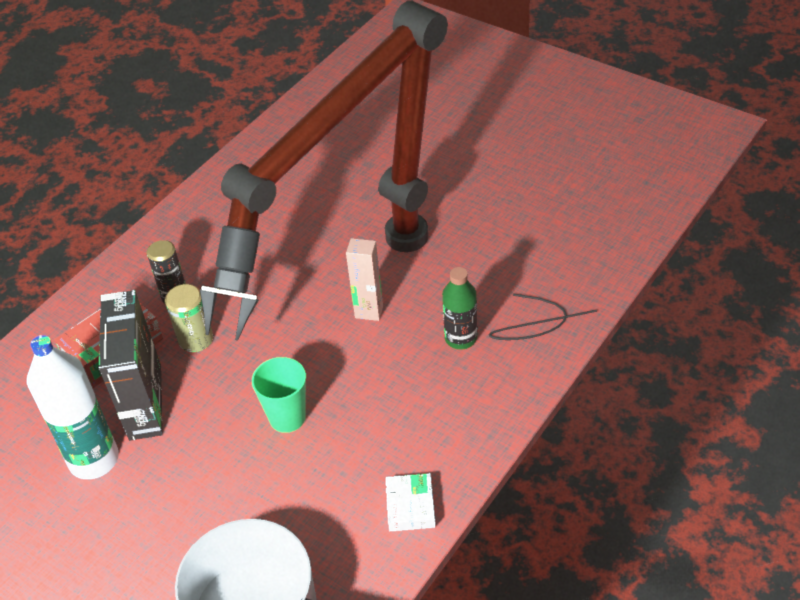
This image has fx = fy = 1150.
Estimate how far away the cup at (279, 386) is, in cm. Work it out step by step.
Actual size ≈ 12.5 cm
Edges: (279, 358), (279, 430)
Apparent size = 430 - 358 = 72 px
Distance from the camera = focal length * actual size / apparent size = 1150 * 12.5 / 72 = 199.7 cm
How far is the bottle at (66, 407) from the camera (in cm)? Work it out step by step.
Actual size ≈ 8.7 cm
Edges: (44, 418), (94, 394)
Apparent size = sqrt((94 - 44)^2 + (418 - 394)^2) = 55 px
Distance from the camera = focal length * actual size / apparent size = 1150 * 8.7 / 55 = 181.9 cm
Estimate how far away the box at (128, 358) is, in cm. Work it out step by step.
Actual size ≈ 25.7 cm
Edges: (118, 293), (141, 438)
Apparent size = sqrt((141 - 118)^2 + (438 - 293)^2) = 147 px
Distance from the camera = focal length * actual size / apparent size = 1150 * 25.7 / 147 = 201.1 cm
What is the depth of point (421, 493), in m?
1.88
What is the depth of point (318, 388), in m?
2.07
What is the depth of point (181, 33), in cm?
429.1
